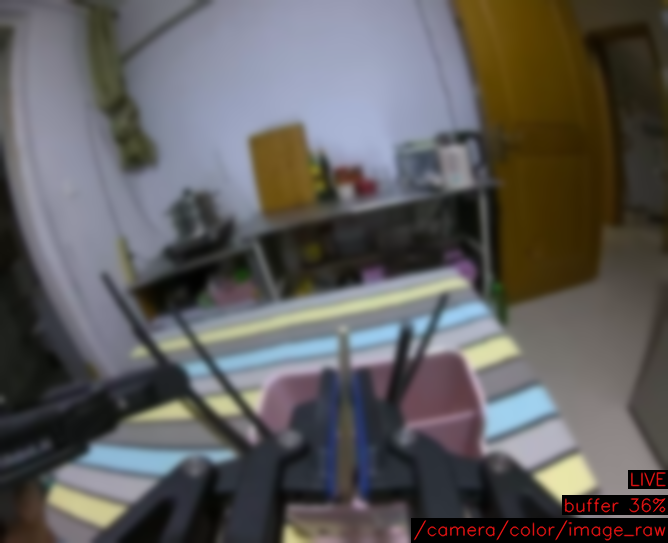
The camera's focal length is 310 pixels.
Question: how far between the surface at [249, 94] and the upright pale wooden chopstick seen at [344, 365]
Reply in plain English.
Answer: Best guess: 68.5 in.

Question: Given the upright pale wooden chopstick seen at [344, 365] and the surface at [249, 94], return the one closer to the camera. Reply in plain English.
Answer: The upright pale wooden chopstick seen at [344, 365], I think.

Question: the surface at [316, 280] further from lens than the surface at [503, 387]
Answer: yep

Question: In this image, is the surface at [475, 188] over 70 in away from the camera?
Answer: nope

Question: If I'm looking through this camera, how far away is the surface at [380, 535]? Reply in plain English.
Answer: Looks like 6.9 in.

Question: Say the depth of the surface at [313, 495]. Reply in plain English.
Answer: It's 2.4 in away.

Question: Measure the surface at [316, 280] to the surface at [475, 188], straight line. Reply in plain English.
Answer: Estimated: 39.2 in.

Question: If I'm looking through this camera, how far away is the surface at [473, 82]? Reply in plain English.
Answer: I'd estimate 54.5 in.

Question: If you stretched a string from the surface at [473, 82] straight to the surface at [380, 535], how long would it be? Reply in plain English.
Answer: roughly 76.3 in

